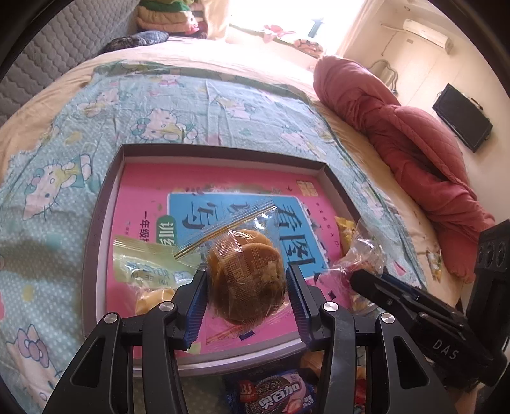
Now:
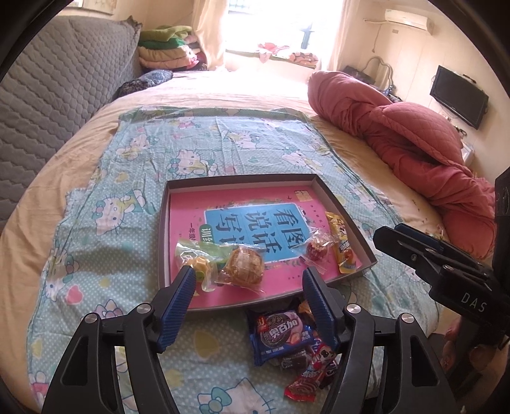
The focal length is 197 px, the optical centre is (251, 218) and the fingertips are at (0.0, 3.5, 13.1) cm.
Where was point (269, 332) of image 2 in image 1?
[258, 402]
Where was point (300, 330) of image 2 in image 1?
[302, 396]
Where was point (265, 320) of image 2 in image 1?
[253, 387]
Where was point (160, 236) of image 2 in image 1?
[94, 228]
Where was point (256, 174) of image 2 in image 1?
[247, 150]
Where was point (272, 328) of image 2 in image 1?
[263, 397]
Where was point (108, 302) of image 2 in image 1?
[29, 328]
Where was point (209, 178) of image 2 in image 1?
[183, 145]
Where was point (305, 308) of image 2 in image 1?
[309, 362]
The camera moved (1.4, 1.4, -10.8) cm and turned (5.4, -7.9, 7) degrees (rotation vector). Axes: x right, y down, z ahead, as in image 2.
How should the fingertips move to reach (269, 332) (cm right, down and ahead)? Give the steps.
Same point in image 1: (258, 402)
Lens distortion: too large to triangulate
Depth ≈ 18.7 cm
Right of the camera ≈ 2.0 cm
Down from the camera ≈ 12.3 cm
Offset = (right, down, depth) - fingertips = (2.0, 12.3, 18.7) - (0.0, 3.5, 13.1) = (2.0, 8.8, 5.6) cm
Would closing now pinch that exact spot? no
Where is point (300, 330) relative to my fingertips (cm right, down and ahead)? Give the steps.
Same point in image 1: (302, 396)
Lens distortion: too large to triangulate
Depth ≈ 18.8 cm
Right of the camera ≈ 5.4 cm
Down from the camera ≈ 12.4 cm
Offset = (right, down, depth) - fingertips = (5.4, 12.4, 18.8) - (0.0, 3.5, 13.1) = (5.4, 8.9, 5.7) cm
Would closing now pinch that exact spot? no
